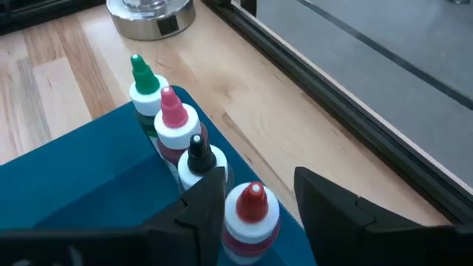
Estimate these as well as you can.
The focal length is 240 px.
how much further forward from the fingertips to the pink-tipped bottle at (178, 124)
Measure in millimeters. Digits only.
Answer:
38
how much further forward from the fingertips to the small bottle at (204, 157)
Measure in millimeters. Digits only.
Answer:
10
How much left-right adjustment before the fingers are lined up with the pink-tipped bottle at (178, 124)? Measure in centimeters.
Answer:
4.5 left
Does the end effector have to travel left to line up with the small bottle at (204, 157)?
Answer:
yes
